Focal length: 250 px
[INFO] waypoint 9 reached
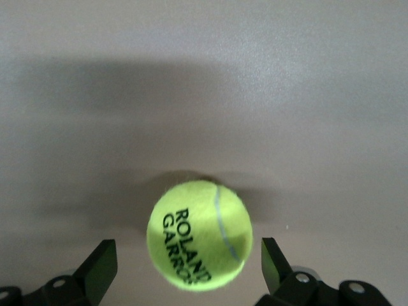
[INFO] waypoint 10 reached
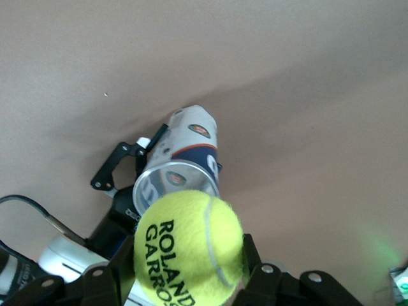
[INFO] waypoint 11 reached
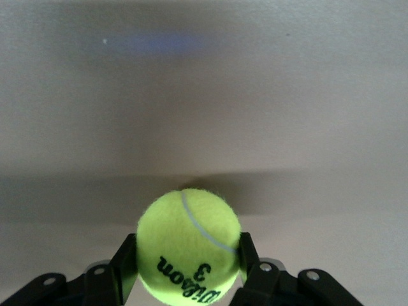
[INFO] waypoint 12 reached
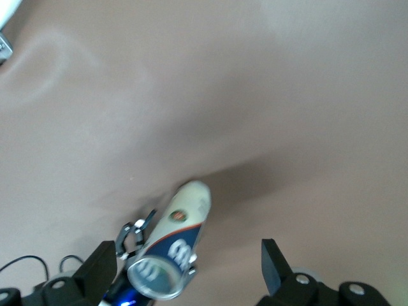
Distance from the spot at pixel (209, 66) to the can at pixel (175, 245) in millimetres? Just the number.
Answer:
277
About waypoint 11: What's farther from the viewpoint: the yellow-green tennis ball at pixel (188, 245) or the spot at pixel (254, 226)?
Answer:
spot at pixel (254, 226)
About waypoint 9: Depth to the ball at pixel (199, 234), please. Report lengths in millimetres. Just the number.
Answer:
132
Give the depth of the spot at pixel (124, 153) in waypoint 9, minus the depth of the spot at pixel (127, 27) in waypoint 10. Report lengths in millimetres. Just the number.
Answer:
-165
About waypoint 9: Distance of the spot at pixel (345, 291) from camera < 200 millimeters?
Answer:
yes
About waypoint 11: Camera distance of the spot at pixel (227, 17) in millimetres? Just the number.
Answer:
118
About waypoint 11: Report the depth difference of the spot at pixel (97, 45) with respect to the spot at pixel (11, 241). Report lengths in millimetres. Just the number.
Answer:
-63
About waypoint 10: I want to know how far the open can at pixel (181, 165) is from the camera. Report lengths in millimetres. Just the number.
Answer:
207
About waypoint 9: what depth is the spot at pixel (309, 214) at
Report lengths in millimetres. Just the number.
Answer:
190
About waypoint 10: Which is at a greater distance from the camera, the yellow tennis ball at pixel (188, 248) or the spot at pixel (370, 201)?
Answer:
spot at pixel (370, 201)
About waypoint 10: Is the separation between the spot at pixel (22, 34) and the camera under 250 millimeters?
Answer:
no
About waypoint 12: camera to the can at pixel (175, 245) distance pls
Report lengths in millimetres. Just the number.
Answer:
347
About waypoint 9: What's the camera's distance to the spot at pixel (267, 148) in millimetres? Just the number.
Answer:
174
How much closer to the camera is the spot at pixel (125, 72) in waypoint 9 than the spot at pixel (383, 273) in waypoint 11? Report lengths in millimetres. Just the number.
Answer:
60
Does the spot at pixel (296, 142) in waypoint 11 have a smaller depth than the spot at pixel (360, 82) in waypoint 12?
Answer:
yes
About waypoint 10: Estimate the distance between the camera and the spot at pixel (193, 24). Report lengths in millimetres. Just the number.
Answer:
334
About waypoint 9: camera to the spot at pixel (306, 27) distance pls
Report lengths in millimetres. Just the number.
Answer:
152
